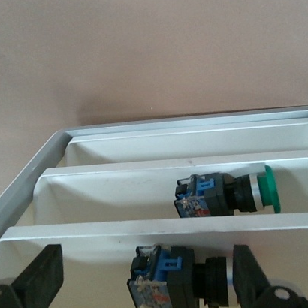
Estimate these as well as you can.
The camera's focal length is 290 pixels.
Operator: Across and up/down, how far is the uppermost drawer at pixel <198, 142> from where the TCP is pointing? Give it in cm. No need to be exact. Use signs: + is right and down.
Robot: [4, -6]
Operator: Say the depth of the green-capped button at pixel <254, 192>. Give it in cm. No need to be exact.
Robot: 21
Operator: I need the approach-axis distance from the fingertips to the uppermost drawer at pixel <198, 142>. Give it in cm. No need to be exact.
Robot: 14
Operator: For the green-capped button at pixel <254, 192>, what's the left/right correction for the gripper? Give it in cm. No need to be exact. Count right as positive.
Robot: 7
